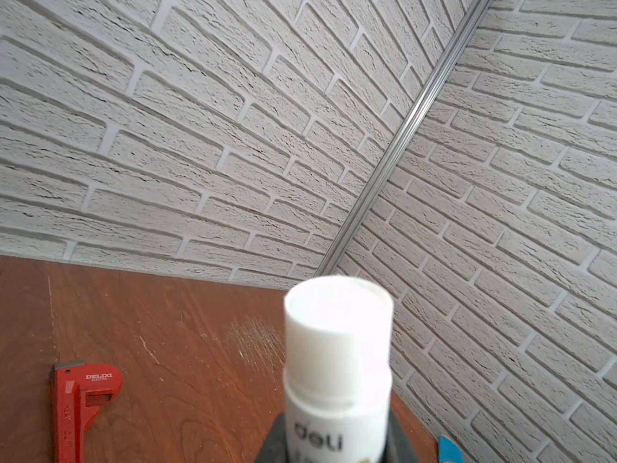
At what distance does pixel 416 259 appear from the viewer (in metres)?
0.77

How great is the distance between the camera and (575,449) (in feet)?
1.64

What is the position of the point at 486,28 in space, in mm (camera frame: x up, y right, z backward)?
(477, 452, -773)

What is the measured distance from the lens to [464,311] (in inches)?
26.43

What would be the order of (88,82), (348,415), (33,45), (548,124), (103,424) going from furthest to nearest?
(548,124) → (88,82) → (33,45) → (103,424) → (348,415)

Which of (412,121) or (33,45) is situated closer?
(33,45)

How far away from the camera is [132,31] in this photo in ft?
1.54

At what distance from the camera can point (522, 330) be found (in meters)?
0.59

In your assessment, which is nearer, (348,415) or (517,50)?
(348,415)

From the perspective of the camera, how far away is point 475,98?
0.75 m

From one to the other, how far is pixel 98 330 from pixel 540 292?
2.476 ft

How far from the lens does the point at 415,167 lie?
82.9 centimetres

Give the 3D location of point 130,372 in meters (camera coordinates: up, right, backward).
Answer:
(-0.165, -0.220, -0.407)

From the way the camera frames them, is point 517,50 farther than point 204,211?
Yes

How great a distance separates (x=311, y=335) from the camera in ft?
0.20

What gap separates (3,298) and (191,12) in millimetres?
434

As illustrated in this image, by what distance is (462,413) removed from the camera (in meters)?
0.63

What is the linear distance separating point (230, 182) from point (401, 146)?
47.8 centimetres

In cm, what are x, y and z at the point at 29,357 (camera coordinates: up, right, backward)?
(-12.8, -30.0, -36.3)

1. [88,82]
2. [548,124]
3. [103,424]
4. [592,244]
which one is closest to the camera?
[103,424]

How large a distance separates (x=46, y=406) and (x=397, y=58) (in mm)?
831

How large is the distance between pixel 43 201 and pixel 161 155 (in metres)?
0.17

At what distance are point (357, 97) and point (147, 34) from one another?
0.43 meters
